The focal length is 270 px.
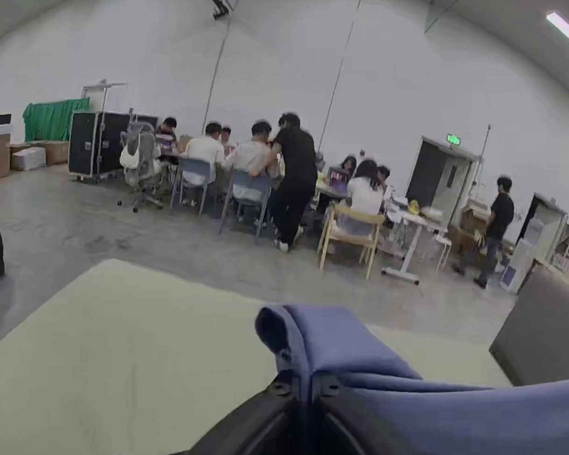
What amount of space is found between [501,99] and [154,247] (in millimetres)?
7384

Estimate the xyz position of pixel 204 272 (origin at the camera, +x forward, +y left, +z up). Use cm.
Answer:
(215.4, 67.8, -36.5)

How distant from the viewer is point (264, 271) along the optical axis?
2392mm

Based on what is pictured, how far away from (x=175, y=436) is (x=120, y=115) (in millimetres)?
5262

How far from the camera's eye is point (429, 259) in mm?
3958

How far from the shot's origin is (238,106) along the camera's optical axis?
5.282 metres

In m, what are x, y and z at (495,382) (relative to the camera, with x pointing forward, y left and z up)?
(0.758, -0.905, -0.647)

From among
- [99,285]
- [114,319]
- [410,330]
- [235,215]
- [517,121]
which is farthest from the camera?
[517,121]

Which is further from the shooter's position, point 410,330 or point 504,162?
point 504,162

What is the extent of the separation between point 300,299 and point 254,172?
1382 millimetres

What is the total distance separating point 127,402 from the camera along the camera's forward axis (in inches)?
19.95

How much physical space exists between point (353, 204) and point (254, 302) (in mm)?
1724

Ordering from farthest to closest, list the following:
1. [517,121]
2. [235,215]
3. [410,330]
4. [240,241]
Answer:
[517,121]
[235,215]
[240,241]
[410,330]

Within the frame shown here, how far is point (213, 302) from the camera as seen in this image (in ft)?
3.353

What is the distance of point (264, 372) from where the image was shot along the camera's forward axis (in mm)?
725

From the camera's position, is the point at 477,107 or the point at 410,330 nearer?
the point at 410,330

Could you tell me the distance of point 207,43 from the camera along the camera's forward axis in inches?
193.21

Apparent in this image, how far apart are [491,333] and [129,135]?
4626 millimetres

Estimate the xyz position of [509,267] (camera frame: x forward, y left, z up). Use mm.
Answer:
(3438, -3860, -573)

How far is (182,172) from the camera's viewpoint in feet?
10.066

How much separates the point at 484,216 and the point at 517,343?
5140 mm

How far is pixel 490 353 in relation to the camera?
956 millimetres

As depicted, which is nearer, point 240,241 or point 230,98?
point 240,241
